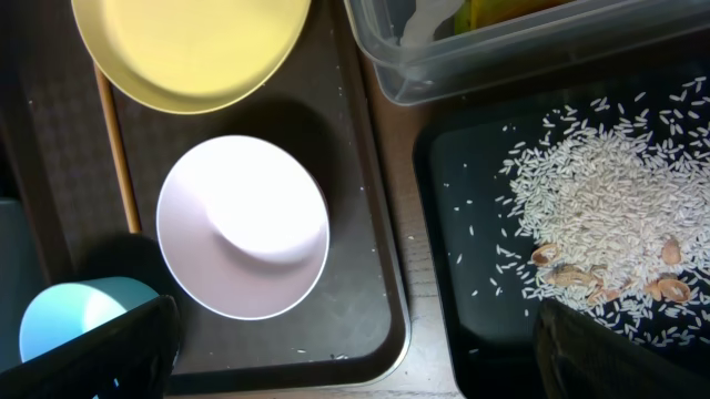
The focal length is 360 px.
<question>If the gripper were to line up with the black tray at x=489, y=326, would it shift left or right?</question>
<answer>Right</answer>
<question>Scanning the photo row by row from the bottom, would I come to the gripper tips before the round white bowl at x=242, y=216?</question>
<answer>Yes</answer>
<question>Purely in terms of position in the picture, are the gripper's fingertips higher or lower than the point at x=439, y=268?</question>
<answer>Lower</answer>
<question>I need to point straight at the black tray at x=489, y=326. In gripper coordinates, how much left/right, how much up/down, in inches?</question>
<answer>Right: 3.8 inches, then down: 4.6 inches</answer>
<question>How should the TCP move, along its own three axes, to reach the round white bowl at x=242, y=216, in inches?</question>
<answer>Left: 3.3 inches, then down: 2.2 inches, then forward: 6.8 inches</answer>
